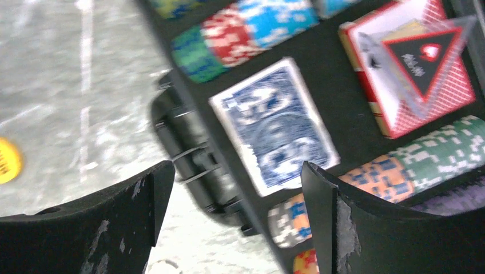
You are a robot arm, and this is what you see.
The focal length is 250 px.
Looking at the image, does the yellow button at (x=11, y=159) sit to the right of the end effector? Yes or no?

No.

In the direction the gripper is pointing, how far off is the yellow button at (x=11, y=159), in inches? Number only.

3

